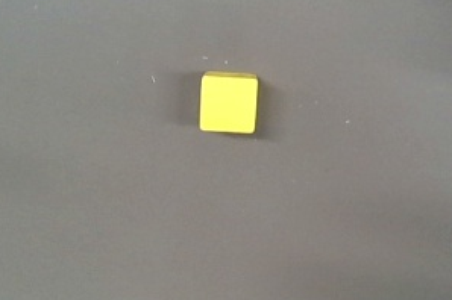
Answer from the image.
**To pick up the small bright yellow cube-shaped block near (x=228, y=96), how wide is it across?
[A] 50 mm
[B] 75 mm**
[A]

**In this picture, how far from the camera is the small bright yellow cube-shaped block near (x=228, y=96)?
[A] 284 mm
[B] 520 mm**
[B]

